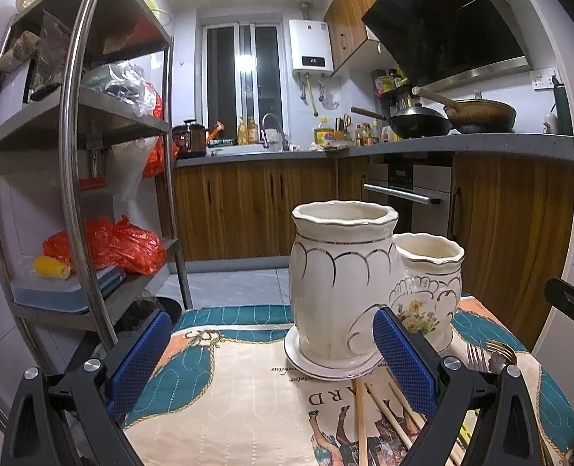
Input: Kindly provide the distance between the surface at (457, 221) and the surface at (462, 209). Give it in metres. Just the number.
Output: 0.038
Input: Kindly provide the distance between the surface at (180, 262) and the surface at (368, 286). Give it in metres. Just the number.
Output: 0.882
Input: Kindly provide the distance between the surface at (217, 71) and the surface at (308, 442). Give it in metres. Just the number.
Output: 2.539
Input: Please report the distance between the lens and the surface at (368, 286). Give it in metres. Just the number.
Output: 0.165
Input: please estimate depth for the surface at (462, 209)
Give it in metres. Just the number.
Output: 0.558
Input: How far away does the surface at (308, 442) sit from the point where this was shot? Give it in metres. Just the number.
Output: 0.139
